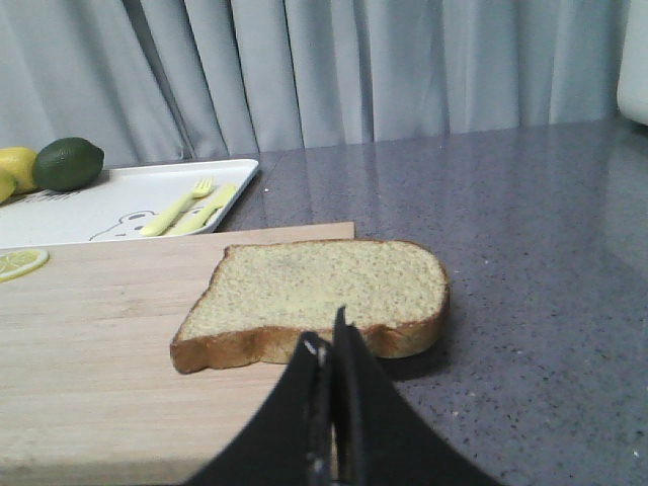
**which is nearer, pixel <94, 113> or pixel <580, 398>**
pixel <580, 398>

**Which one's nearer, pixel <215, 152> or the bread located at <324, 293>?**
the bread located at <324, 293>

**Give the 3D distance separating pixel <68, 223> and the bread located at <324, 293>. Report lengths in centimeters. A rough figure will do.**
38 cm

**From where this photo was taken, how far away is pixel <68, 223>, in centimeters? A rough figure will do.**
54 cm

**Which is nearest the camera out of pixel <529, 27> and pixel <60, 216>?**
pixel <60, 216>

